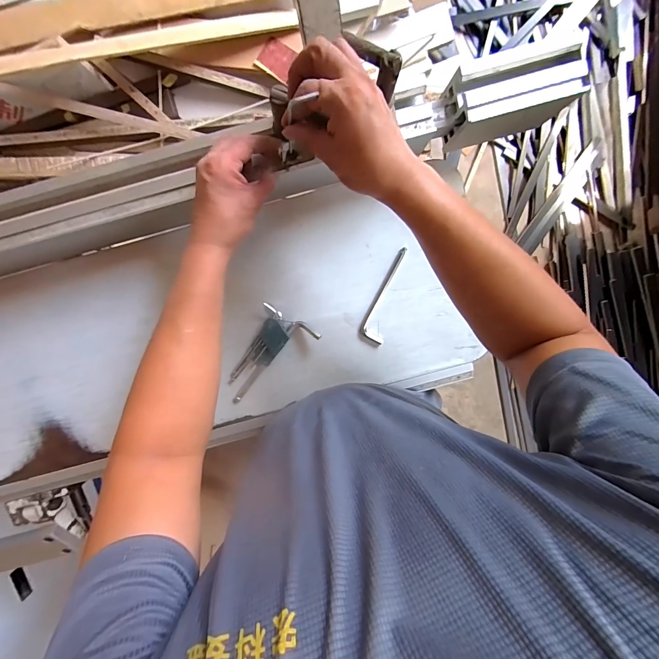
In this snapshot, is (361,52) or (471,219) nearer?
(471,219)

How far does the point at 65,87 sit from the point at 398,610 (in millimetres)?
980

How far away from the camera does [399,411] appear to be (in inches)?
13.66

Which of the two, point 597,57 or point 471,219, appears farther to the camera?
point 597,57

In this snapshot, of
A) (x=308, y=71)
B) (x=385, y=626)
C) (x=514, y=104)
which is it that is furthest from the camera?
(x=514, y=104)

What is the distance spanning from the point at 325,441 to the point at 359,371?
8.85 inches

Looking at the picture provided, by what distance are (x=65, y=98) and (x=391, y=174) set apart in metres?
0.751

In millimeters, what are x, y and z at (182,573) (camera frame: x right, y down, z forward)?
(-113, 187, 243)

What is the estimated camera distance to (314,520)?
0.240 meters

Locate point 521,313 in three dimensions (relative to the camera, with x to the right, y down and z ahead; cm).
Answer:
(19.4, -1.7, 32.3)

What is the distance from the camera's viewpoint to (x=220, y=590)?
0.209m

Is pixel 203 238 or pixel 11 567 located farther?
pixel 11 567

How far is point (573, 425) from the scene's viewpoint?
0.247m

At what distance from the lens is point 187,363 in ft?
1.144

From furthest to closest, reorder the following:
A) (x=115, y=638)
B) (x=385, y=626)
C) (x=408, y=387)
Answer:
(x=408, y=387)
(x=115, y=638)
(x=385, y=626)

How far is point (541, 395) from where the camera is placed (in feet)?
0.934

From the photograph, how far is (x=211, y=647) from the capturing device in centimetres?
17.8

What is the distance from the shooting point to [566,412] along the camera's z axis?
0.852 feet

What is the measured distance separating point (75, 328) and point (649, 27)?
8.738 feet

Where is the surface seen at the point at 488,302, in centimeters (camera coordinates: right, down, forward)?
(17.2, -2.9, 34.4)

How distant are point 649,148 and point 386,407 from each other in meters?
2.255

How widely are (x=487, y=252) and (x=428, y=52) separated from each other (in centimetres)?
74.0

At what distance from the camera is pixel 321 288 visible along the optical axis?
531 millimetres
